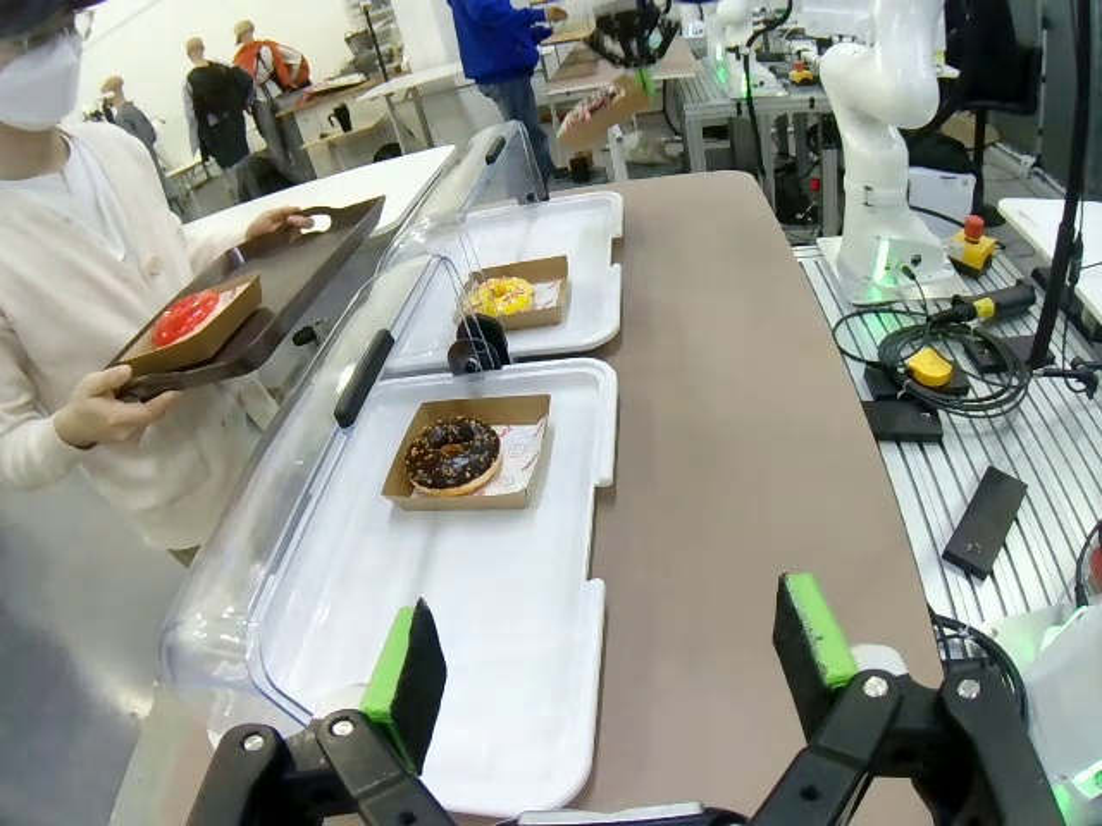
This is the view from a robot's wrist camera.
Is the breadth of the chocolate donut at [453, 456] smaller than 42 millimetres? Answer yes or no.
no
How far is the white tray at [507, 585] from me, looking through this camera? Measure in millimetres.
approx. 487 millimetres
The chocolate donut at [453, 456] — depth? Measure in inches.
approx. 22.6 inches
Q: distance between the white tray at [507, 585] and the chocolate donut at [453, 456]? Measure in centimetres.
approx. 14.2 centimetres
